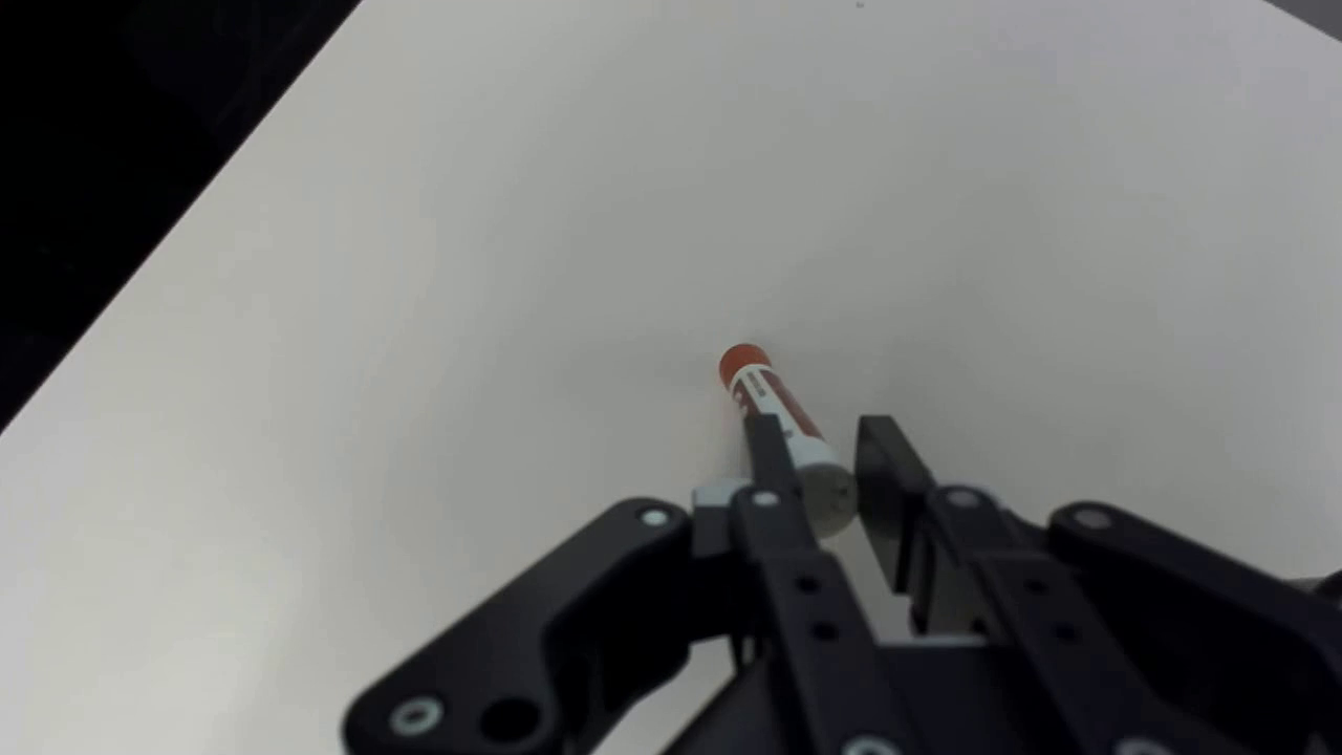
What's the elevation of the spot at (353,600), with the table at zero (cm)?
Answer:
roughly 0.0 cm
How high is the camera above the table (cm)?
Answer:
roughly 26.4 cm
